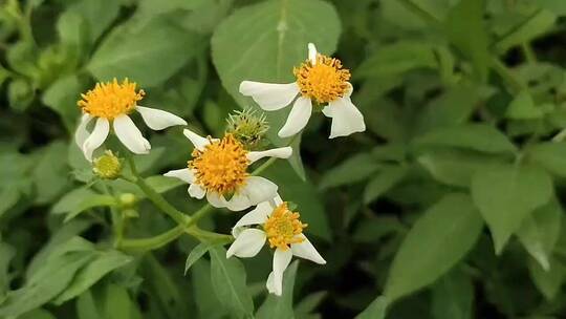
**Question:** closer one? the white petal at (269, 93) / the broad green leaf at (144, 52)
1) the broad green leaf
2) the white petal
**Answer:** 2

**Question:** How long is the yellow disc floret at (110, 99), as best you can tell?
**Answer:** 1.1 centimetres.

